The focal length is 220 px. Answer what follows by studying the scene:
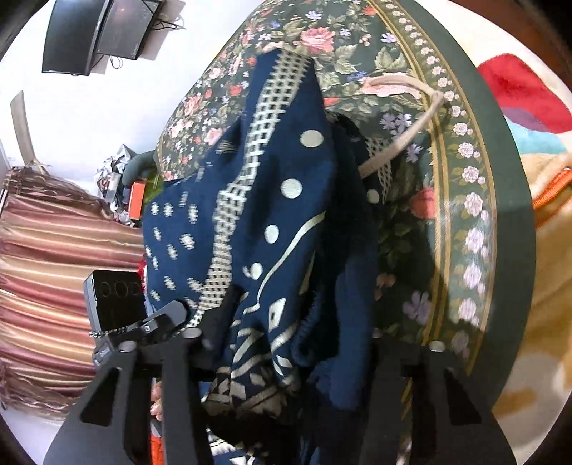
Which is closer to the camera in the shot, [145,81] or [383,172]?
[383,172]

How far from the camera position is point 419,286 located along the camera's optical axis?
105 mm

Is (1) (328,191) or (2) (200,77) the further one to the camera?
(2) (200,77)

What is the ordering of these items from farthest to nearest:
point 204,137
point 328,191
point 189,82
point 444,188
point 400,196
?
1. point 189,82
2. point 204,137
3. point 400,196
4. point 444,188
5. point 328,191

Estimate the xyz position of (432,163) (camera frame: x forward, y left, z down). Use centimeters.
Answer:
(10.5, -9.3, -4.4)

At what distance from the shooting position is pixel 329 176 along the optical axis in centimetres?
7.6

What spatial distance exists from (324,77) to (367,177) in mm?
206

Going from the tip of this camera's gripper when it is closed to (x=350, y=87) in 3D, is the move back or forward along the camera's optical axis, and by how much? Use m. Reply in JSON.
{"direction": "forward", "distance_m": 0.034}

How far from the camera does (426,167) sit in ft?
0.36

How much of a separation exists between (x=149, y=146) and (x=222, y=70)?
139.7 centimetres

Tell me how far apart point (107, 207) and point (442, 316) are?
2.39m

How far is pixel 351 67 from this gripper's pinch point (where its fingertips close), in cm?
26.1

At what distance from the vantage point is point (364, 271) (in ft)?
0.25

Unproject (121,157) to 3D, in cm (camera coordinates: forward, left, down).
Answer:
(136.1, 127.2, -63.8)

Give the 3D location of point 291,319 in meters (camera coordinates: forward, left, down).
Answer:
(0.079, -0.005, 0.031)

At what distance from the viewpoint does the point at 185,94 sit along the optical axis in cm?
110.7

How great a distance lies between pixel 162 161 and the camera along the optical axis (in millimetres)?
563

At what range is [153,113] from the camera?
1.17 meters

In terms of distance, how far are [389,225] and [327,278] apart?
0.07 metres

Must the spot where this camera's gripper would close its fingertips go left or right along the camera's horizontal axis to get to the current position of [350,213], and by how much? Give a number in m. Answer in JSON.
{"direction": "right", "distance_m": 0.027}

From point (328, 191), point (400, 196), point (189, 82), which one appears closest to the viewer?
point (328, 191)

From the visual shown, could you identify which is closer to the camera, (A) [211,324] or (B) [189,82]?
(A) [211,324]

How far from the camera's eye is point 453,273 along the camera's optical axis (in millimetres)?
89

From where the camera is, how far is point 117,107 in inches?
39.76

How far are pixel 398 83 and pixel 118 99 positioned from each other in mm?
1626

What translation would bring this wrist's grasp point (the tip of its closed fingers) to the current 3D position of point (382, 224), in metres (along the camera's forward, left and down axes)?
(0.000, -0.064, -0.044)

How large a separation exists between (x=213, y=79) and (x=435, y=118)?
1.814 feet
